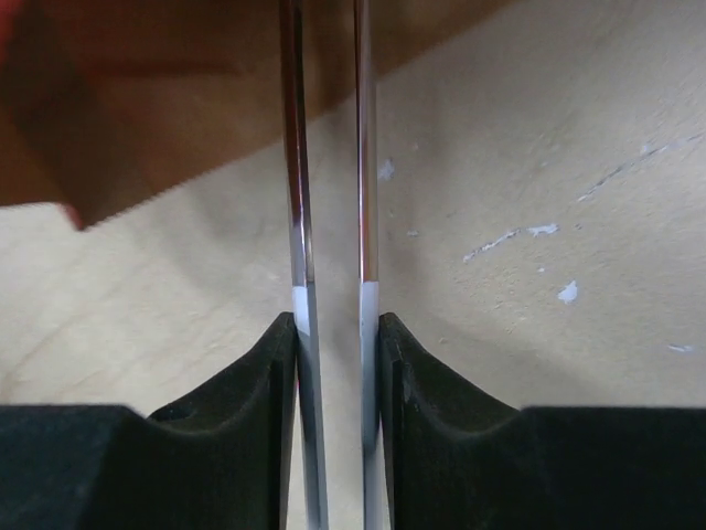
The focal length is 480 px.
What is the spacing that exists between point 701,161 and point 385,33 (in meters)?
0.102

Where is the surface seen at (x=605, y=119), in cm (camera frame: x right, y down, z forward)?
(7.6, -4.3, 14.3)

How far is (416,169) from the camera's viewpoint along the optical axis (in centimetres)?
15.9

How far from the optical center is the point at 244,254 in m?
0.179

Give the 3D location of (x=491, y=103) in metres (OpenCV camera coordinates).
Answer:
(0.043, -0.051, 0.151)

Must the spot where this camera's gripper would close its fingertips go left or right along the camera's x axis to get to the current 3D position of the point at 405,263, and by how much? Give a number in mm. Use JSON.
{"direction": "right", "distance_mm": 22}

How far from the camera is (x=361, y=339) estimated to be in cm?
15.6

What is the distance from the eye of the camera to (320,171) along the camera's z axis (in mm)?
167

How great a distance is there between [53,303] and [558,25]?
0.724 ft

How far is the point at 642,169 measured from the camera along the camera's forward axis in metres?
0.143

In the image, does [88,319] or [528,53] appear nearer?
[528,53]

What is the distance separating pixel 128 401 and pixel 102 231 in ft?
0.240

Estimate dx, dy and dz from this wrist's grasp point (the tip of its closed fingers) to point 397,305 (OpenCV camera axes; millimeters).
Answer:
(20, -4, 18)

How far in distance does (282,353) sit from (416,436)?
0.155 feet

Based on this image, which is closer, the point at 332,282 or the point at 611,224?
the point at 611,224

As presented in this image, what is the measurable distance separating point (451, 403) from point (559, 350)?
0.092m

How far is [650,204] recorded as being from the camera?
143mm

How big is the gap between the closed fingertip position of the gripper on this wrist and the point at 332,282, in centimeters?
2.5

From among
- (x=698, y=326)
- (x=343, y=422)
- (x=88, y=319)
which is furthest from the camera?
(x=88, y=319)

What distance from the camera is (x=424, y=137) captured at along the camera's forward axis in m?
0.157

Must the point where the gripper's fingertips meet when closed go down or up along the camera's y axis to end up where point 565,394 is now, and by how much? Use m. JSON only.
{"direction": "down", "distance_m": 0.025}

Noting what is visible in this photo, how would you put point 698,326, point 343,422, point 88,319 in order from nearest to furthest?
point 698,326
point 343,422
point 88,319

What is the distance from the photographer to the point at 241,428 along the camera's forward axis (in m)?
0.060

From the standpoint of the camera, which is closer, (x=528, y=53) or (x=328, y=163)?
(x=528, y=53)

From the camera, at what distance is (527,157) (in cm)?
15.0

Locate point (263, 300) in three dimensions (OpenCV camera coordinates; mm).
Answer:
(-34, 14, 179)

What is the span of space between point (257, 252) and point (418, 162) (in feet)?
0.220
